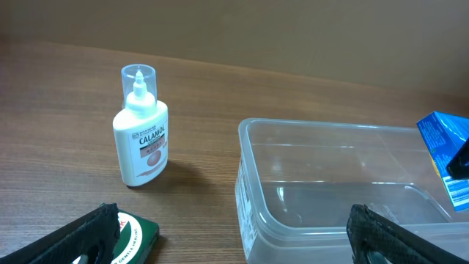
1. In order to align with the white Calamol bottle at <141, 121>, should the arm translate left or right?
Left, I think.
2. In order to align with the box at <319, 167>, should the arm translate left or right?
Right, I think.
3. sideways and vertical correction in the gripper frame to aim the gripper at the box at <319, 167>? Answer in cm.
The gripper should go 10.8 cm right and 10.0 cm down.
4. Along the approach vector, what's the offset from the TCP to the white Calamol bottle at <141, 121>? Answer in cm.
I'd say 14.0 cm.
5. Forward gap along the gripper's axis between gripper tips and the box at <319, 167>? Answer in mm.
Looks like 180 mm.
